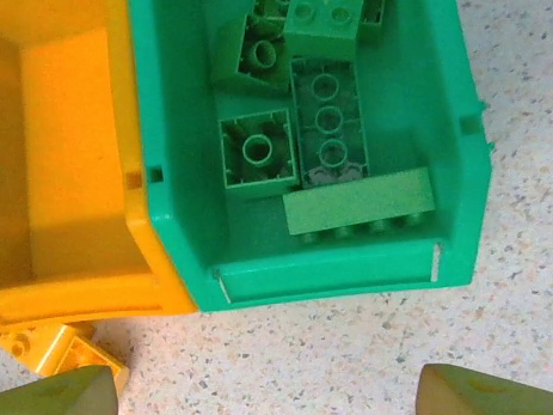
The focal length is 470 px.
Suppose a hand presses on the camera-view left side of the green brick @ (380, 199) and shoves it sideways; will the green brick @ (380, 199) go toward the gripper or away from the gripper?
Away from the gripper.
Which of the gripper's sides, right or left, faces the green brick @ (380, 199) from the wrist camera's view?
Right.
